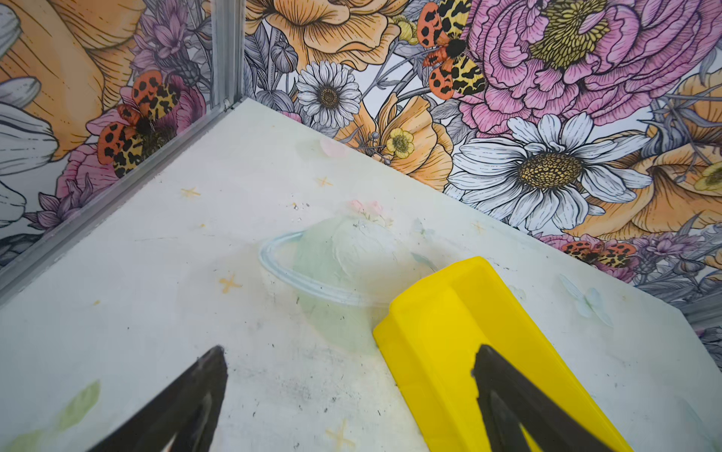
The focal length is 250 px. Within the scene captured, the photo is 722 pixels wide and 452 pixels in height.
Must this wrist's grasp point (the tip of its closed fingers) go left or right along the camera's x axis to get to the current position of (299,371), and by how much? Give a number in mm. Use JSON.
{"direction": "left", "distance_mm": 56}

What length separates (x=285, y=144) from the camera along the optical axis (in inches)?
18.46

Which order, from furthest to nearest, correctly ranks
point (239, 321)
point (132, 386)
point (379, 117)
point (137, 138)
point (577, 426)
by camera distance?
1. point (379, 117)
2. point (137, 138)
3. point (239, 321)
4. point (132, 386)
5. point (577, 426)

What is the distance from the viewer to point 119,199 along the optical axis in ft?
1.121

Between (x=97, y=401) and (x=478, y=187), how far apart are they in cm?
62.3

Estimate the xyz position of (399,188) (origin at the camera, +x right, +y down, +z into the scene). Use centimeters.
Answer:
(9.2, -5.6, 50.8)

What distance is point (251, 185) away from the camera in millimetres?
389

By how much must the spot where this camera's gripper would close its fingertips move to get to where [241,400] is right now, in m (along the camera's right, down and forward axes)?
(-0.103, 0.108, 0.142)

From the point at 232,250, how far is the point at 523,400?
0.318m

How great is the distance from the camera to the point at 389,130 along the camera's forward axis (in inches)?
20.42

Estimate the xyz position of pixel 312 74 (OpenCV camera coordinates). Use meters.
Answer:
(-0.078, -0.256, 0.483)

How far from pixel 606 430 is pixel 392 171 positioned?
0.441m

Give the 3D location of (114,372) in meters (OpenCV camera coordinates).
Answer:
(-0.205, 0.124, 0.217)

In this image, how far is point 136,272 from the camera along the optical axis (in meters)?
0.267

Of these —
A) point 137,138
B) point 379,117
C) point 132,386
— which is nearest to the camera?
point 132,386

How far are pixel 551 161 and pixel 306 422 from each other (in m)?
0.561

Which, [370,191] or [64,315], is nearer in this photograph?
[64,315]

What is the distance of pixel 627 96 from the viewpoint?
394 mm

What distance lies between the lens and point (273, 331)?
0.280 m

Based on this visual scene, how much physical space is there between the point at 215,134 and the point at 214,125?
2.4 centimetres

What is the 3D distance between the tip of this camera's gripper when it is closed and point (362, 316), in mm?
239

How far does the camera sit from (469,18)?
37.9cm

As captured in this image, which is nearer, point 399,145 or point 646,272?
point 399,145

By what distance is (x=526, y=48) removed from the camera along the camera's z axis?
0.386 m

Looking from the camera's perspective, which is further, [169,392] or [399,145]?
[399,145]

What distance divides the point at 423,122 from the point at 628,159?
36.5 centimetres

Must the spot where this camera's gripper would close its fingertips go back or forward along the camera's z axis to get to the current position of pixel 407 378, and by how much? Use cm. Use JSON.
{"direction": "forward", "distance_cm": 17.6}
